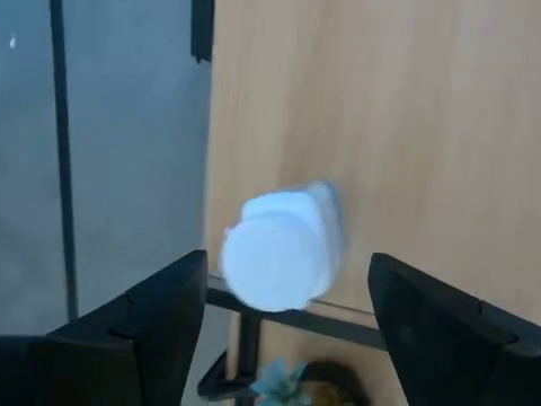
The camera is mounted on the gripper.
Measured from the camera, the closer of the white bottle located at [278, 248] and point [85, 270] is the white bottle located at [278, 248].
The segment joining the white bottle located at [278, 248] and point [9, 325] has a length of 2417 millimeters.
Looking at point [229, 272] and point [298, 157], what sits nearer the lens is point [229, 272].
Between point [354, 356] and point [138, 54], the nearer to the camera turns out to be point [354, 356].
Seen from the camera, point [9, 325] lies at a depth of 1950 millimeters.
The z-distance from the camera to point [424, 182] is 196 millimeters.
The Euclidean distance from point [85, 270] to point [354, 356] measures 1601 millimeters.
